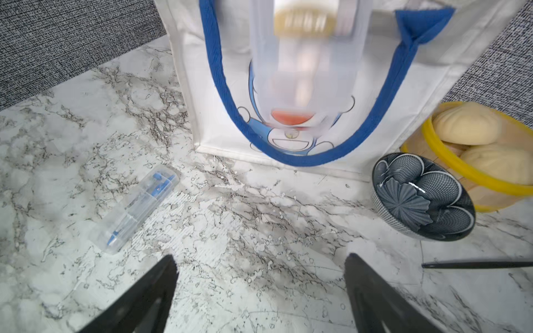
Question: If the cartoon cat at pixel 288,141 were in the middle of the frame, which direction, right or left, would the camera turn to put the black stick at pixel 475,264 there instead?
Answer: right

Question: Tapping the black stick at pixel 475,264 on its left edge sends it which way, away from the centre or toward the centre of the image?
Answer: away from the centre

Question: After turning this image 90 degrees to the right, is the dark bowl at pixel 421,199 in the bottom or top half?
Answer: bottom

